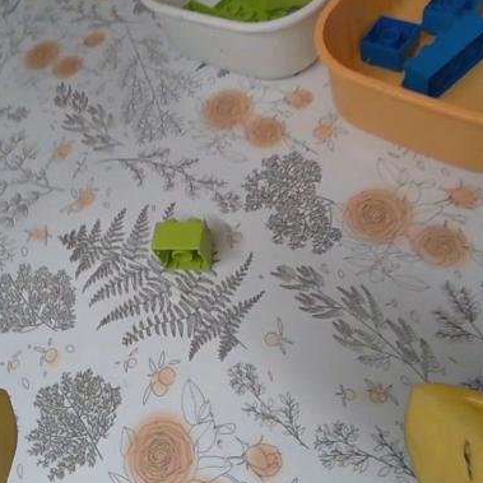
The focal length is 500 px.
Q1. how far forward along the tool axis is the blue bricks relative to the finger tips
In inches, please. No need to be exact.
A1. 11

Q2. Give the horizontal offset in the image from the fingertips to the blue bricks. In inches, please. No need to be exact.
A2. right: 6

